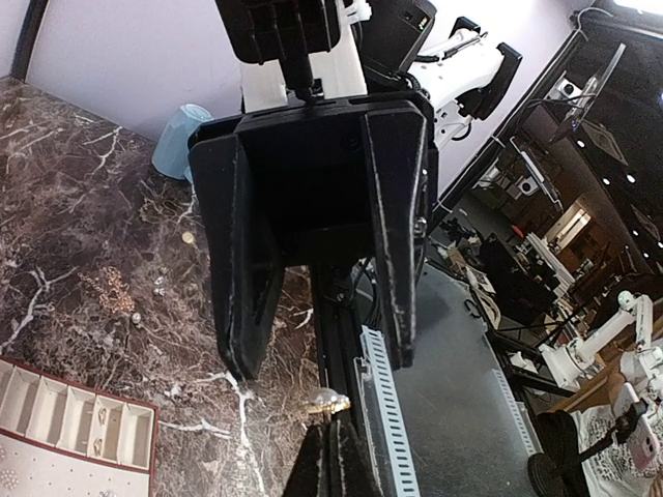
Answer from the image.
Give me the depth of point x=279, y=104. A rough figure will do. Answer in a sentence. Point x=279, y=104 is at a depth of 150 millimeters.
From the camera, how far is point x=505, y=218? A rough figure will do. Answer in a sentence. The camera sees point x=505, y=218 at a depth of 4889 millimeters.
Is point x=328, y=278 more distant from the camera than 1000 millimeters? No.
